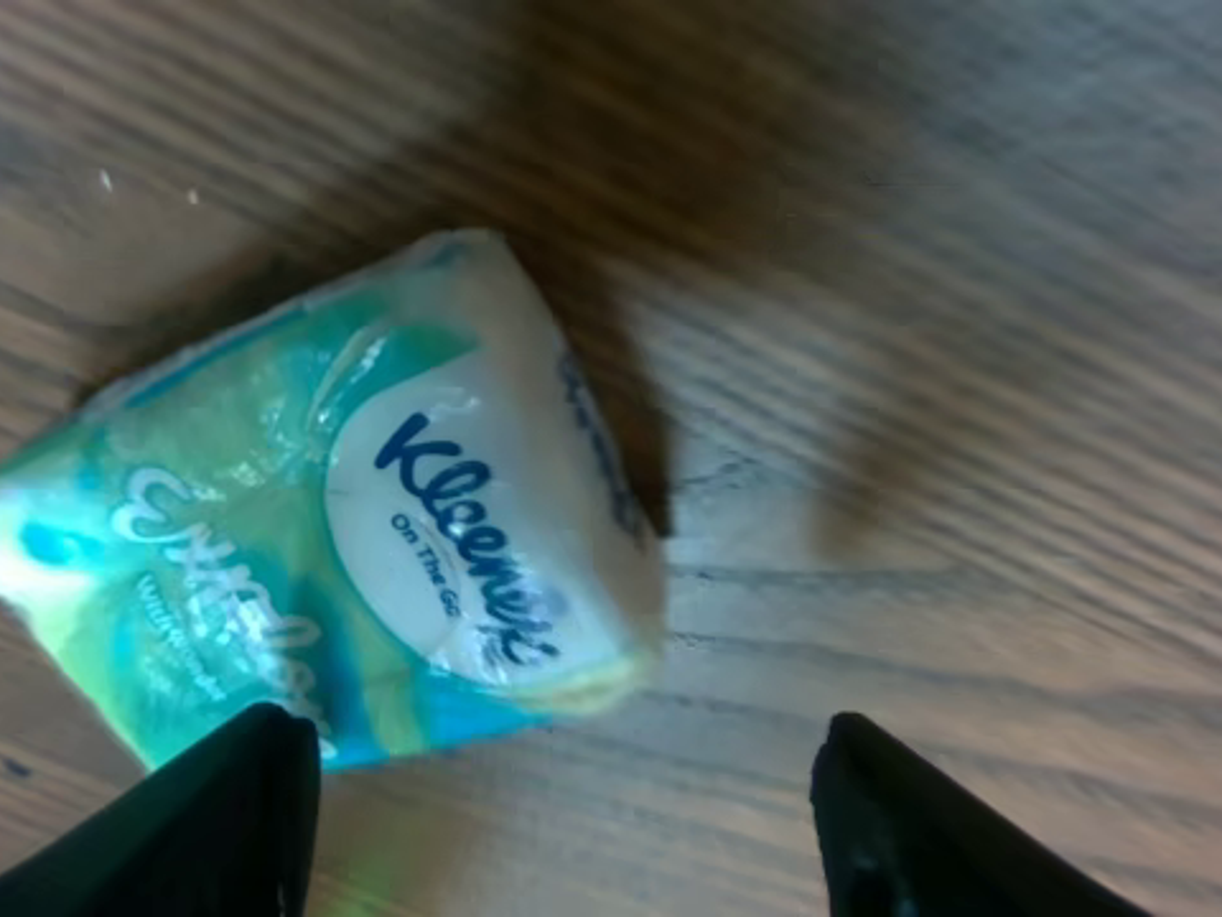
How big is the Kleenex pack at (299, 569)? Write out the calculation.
Physical size: about 7.1 cm
Endpoints: (70, 675), (604, 430)
Size in pixels = sqrt((604 - 70)^2 + (675 - 430)^2) = 588 px
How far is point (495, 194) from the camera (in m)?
0.09
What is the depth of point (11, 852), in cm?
18.0
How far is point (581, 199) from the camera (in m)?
0.09
